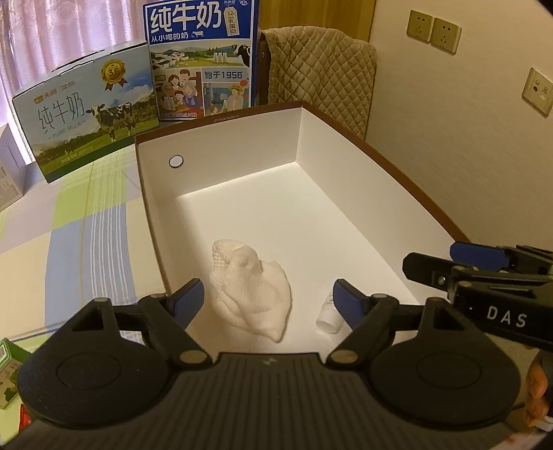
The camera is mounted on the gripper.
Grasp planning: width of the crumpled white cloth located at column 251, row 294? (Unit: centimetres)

8.9 cm

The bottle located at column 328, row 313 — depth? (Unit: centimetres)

23.9 cm

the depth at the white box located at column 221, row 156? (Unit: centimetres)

35.2 cm

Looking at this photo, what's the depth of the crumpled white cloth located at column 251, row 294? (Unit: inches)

9.1 in

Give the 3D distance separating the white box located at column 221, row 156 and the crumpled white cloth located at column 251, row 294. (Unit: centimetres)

20.6 cm

